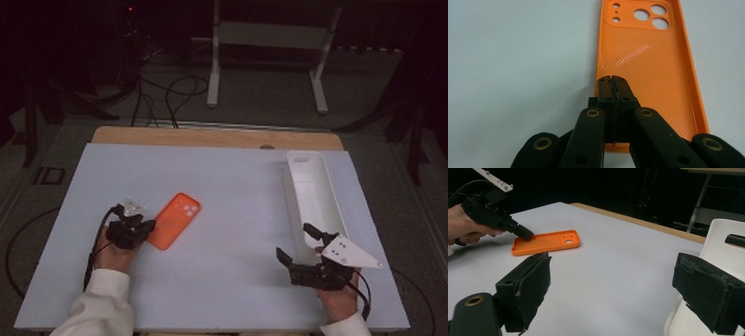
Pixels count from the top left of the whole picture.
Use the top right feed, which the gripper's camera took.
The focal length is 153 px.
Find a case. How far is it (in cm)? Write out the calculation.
Location: (648, 63)
Endpoints: (596, 70), (694, 70)
Size in the image = 694 - 596 = 98 px
Real size: about 8.1 cm
Distance = focal length * real size / size in the image = 153 * 8.1 / 98 = 12.6 cm
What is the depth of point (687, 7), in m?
0.163
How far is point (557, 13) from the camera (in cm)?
15.3
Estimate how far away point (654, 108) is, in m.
0.113
